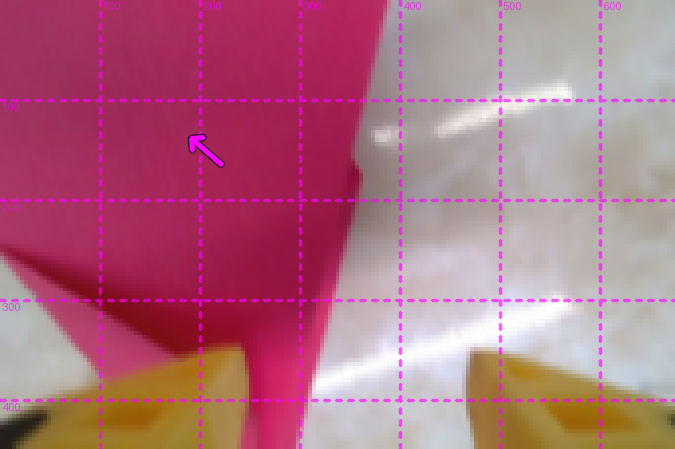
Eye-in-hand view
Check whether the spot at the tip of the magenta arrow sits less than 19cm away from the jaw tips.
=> yes
